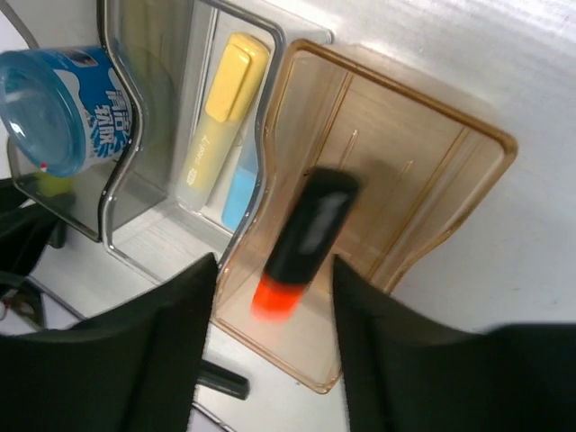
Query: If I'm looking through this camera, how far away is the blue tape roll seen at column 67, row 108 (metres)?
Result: Around 0.168 m.
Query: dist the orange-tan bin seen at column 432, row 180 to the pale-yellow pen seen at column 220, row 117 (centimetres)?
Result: Best guess: 11.8 cm.
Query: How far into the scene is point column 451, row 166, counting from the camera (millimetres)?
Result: 173 mm, roughly.
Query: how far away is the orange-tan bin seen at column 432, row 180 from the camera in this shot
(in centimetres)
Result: About 18.0 cm.
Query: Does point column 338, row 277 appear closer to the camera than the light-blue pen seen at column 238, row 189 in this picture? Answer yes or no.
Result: Yes.
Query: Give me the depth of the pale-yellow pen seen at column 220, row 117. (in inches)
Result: Close to 7.7 in.
